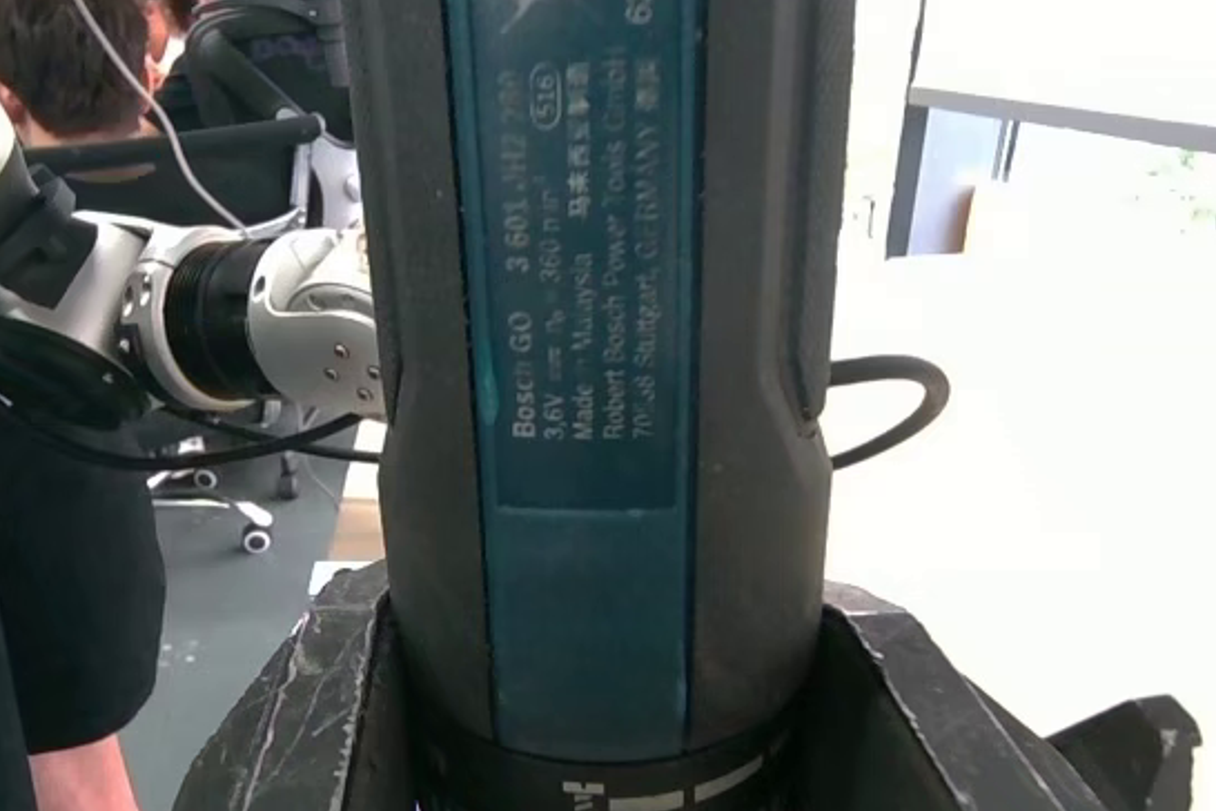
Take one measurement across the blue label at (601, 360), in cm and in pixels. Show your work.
True span ≈ 1.5 cm
Edge pixels: (475, 360), (693, 360)
Span in pixels = 693 - 475 = 218 px
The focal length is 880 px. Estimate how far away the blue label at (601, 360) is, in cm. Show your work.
Distance = focal length * true span / span in pixels = 880 * 1.5 / 218 = 6.1 cm
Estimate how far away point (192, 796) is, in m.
0.060
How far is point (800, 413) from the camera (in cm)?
6.4
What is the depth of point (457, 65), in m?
0.058
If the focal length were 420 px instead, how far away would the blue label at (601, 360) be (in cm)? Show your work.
Distance = focal length * true span / span in pixels = 420 * 1.5 / 218 = 2.9 cm
